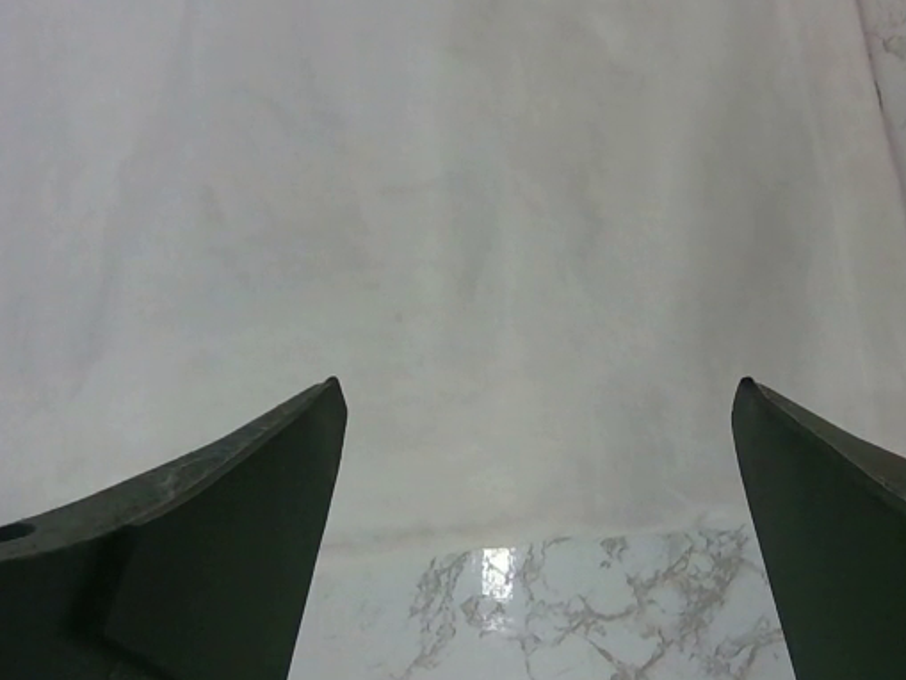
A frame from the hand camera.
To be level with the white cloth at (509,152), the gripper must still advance 6 in.
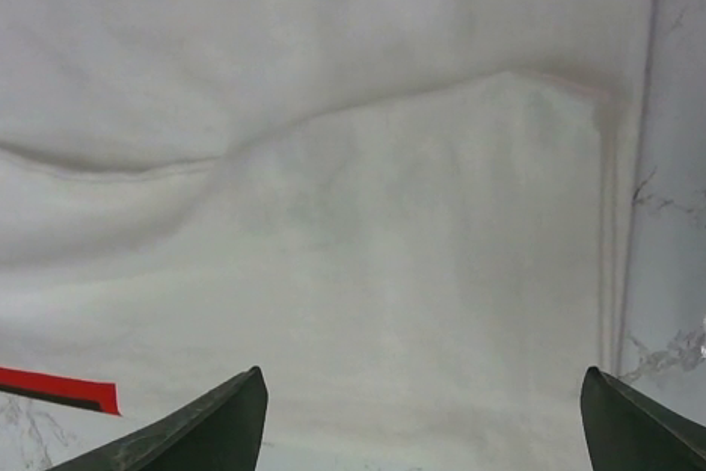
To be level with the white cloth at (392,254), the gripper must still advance 3 in.
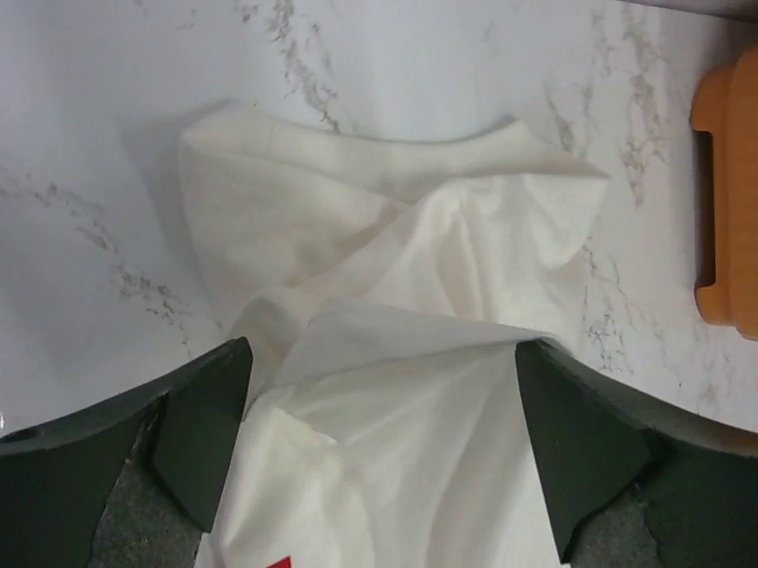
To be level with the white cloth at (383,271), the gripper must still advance 2 in.
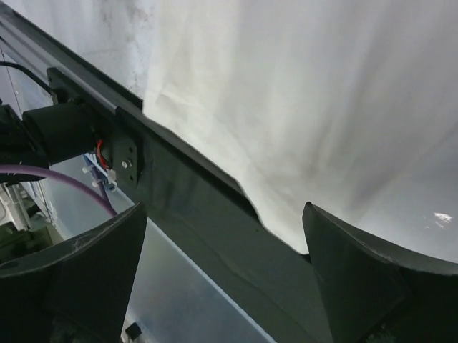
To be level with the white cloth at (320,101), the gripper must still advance 2 in.
